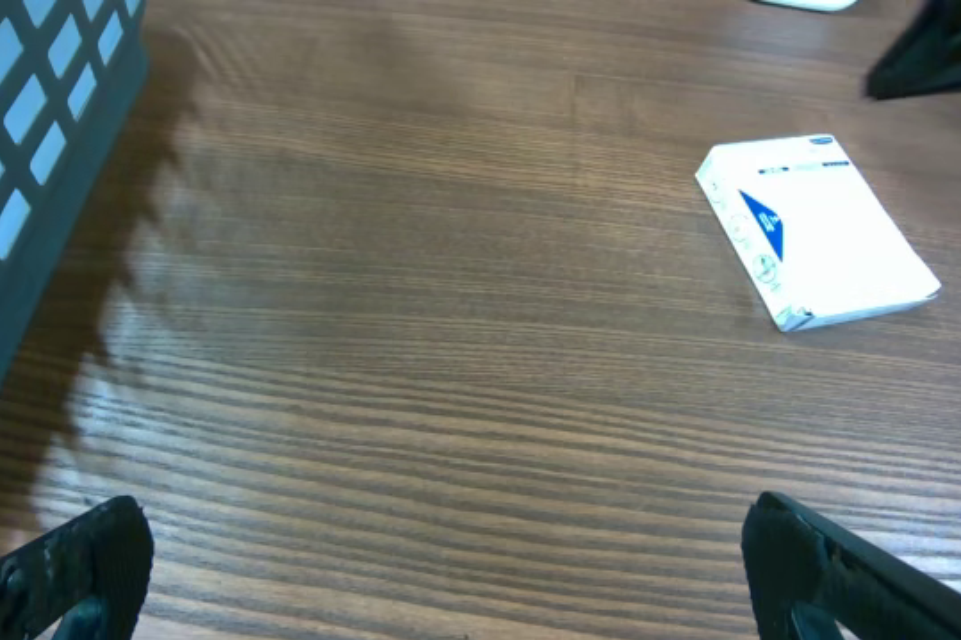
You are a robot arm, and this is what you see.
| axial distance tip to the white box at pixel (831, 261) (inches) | 7.8 |
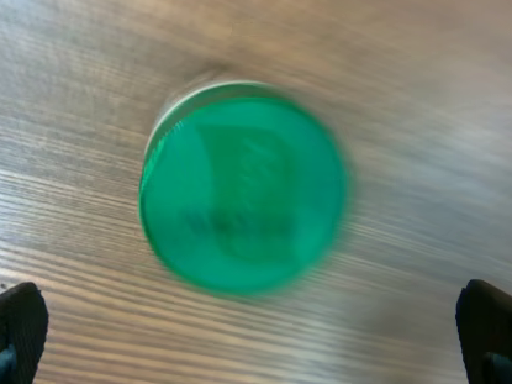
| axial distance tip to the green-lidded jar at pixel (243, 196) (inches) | 1.7 |
